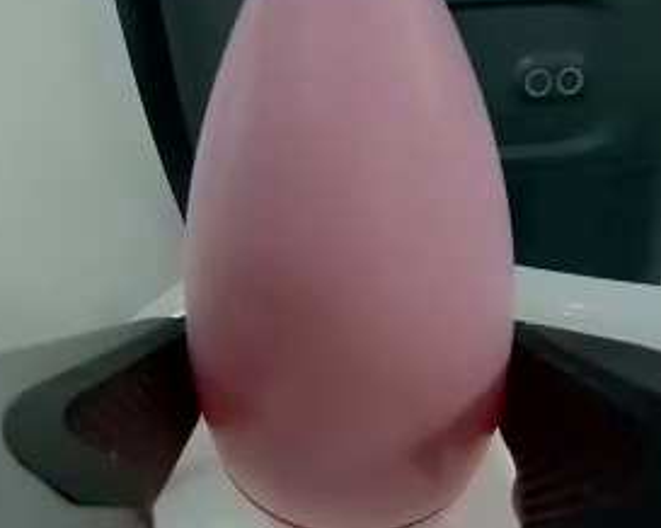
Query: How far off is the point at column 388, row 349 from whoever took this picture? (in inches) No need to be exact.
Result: 2 inches
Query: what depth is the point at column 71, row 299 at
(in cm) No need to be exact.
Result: 32 centimeters
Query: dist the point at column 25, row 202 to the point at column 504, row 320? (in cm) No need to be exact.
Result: 35 centimeters
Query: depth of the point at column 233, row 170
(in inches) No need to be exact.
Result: 2 inches
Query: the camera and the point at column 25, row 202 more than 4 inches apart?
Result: yep
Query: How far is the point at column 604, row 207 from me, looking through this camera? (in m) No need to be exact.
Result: 0.29 meters
